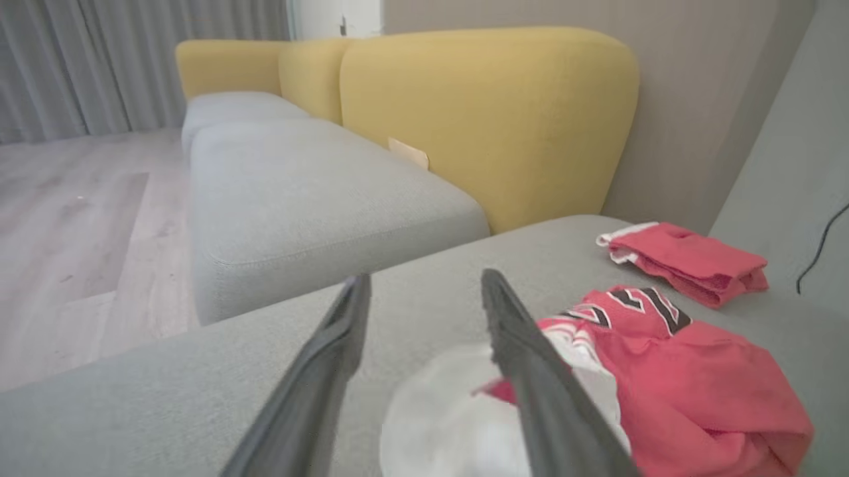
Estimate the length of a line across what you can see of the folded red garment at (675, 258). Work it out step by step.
Physical span ≈ 19.5 cm
Edges: (609, 233), (759, 291)
Span in the image = √((759 − 609)² + (291 − 233)²) = 161 px
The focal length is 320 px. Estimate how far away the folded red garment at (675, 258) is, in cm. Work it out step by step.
Depth = focal length × physical span ÷ span in the image = 320 × 19.5 ÷ 161 = 38.8 cm
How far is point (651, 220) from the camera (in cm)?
75.8
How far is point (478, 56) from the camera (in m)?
0.711
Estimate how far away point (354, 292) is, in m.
0.097
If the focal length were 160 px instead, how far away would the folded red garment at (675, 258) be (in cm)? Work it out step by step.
Depth = focal length × physical span ÷ span in the image = 160 × 19.5 ÷ 161 = 19.4 cm
